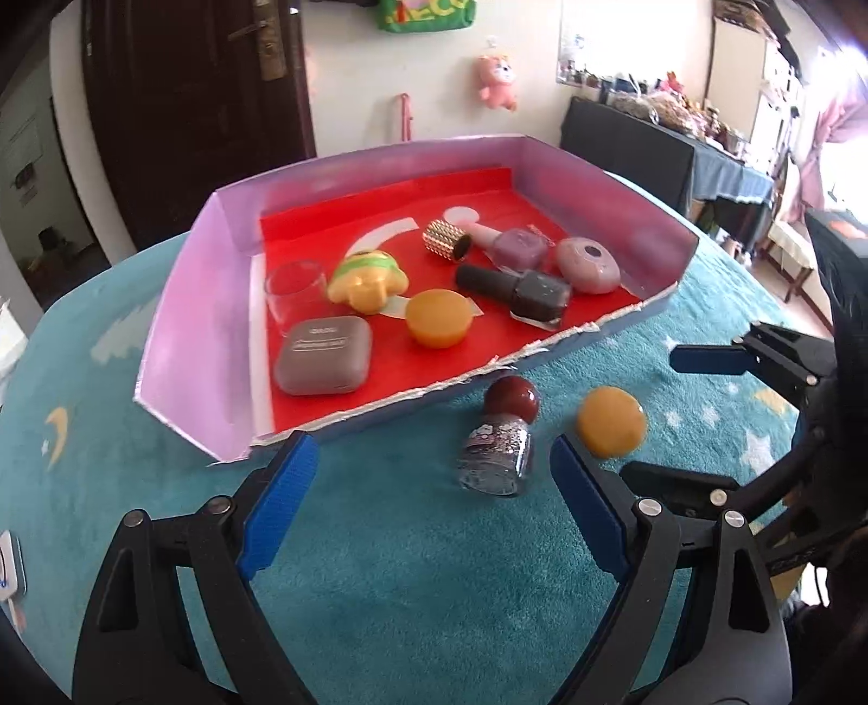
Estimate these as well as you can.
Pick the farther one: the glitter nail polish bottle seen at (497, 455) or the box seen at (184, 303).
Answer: The box is the farther one.
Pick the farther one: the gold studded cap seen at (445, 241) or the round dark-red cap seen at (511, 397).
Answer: The gold studded cap is the farther one.
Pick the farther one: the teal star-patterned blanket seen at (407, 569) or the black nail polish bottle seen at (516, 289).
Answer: The black nail polish bottle is the farther one.
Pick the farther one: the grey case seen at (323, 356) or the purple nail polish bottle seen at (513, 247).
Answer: The purple nail polish bottle is the farther one.
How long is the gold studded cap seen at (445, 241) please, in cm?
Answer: About 3.5 centimetres.
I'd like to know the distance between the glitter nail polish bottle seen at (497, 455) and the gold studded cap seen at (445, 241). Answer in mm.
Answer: My estimate is 159 millimetres.
